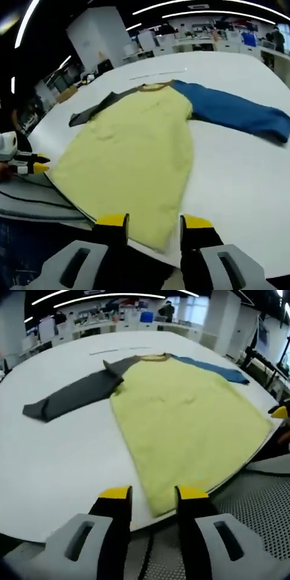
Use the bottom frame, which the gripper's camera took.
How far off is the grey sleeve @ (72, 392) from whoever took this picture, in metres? 0.25 metres.
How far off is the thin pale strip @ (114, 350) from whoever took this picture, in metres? 0.44 metres.
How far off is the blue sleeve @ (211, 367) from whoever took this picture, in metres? 0.39 metres.
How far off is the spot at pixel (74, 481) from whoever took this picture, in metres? 0.15 metres.
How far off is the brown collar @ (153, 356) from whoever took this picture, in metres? 0.39 metres.
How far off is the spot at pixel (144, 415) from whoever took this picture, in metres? 0.22 metres.
